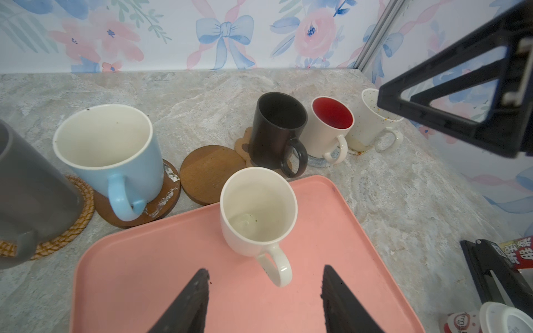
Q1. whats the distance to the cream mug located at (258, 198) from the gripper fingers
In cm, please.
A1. approximately 15.9 cm

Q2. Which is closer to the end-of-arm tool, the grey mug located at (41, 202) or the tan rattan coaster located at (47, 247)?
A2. the grey mug

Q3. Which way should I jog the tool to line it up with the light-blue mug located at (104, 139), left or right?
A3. left

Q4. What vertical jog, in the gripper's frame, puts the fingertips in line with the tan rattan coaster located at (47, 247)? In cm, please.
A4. 8.7 cm down

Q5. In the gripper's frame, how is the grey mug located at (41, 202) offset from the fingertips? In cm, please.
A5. 22.3 cm left, 2.5 cm down and 9.8 cm forward

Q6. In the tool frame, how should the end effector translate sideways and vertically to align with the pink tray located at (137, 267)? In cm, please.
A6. 15.0 cm left and 11.4 cm down

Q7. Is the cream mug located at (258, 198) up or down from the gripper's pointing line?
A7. down

